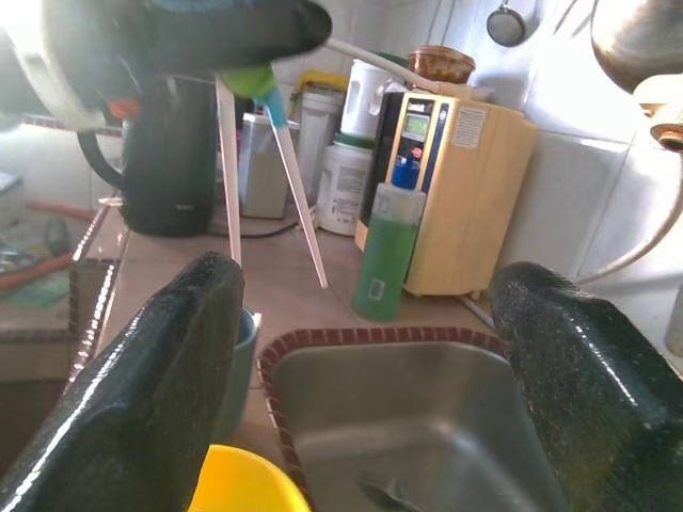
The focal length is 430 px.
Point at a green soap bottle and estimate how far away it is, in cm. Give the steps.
Pixel: (399, 203)
Opposite edges: (373, 318), (409, 158)
Size in the image = sqrt((409 - 373)^2 + (318 - 158)^2) = 164 px
Physical size: about 20.5 cm
Depth = focal length * physical size / size in the image = 430 * 20.5 / 164 = 53.8 cm
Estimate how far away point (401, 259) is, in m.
0.53
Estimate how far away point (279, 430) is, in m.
0.35
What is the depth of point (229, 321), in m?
0.09
